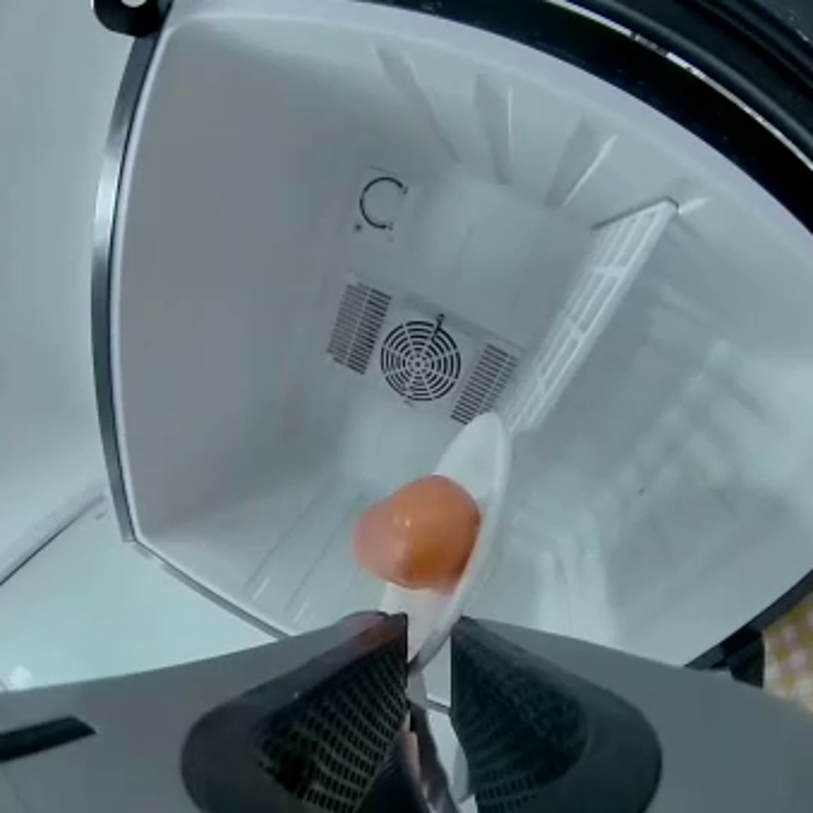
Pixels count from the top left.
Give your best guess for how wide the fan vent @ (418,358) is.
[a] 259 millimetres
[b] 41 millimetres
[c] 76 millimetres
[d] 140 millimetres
[c]
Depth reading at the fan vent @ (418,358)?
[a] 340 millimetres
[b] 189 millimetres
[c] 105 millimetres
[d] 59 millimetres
[a]
